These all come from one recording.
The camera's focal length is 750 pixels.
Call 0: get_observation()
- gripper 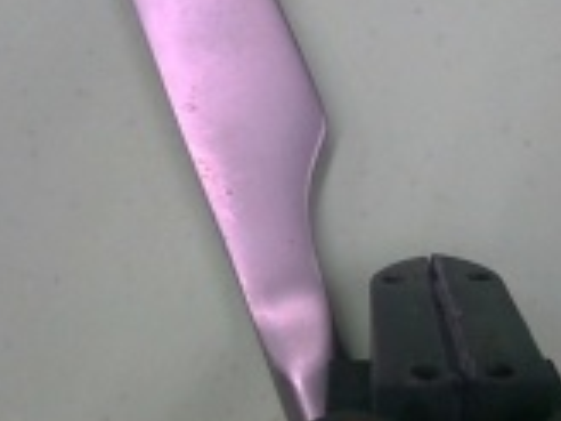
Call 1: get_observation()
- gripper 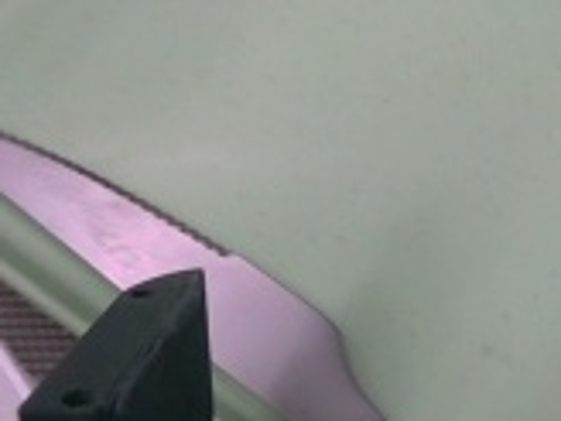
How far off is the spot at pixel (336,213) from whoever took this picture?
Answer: roughly 16.0 centimeters
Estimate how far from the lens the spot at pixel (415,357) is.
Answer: roughly 15.2 centimeters
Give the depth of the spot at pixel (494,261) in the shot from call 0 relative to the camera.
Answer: roughly 11.4 centimeters
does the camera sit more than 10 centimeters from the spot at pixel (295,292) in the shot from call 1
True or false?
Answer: true
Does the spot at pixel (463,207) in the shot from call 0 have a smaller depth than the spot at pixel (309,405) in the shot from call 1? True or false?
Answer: true
